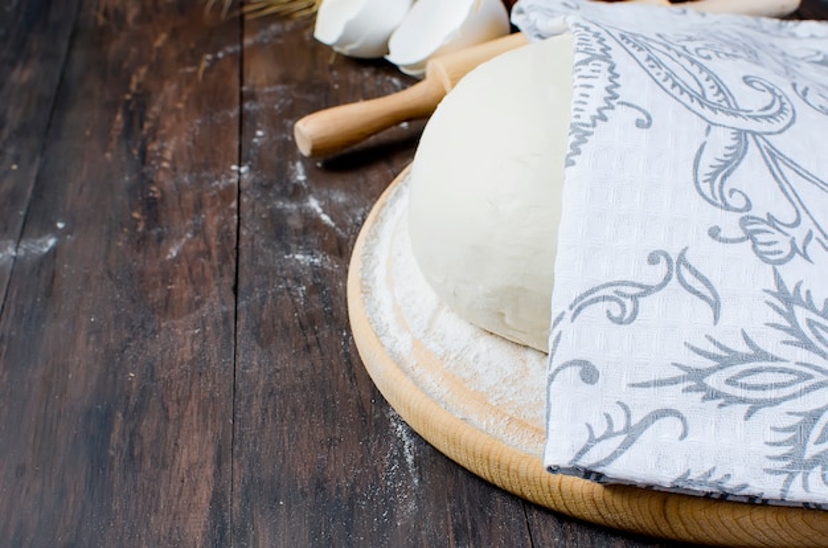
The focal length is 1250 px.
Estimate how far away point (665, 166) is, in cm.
44.0
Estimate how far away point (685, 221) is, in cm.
43.1
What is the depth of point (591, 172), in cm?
43.6
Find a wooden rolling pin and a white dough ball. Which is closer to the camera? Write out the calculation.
Wooden rolling pin: pixel (394, 105), depth ≈ 63.1 cm
White dough ball: pixel (496, 191), depth ≈ 46.2 cm
Comparison: 46.2 < 63.1
Answer: white dough ball
